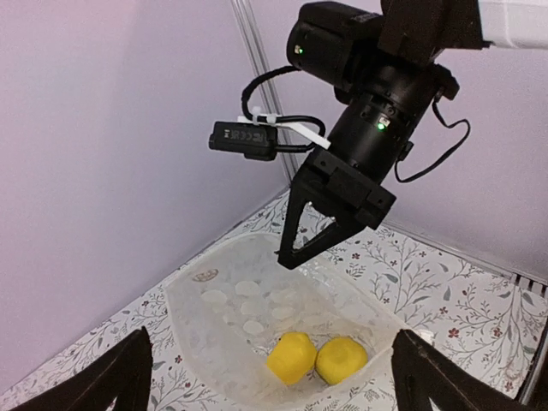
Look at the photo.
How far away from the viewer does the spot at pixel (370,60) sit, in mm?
Maybe 201 mm.

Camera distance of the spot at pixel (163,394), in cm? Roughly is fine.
That's 41 cm.

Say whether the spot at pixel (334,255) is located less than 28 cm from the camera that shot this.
No.

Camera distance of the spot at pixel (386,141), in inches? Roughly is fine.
Close to 8 in.

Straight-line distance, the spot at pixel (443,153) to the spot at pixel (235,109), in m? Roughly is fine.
They're about 0.48 m apart.

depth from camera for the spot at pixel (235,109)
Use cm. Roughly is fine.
Maybe 69 cm.

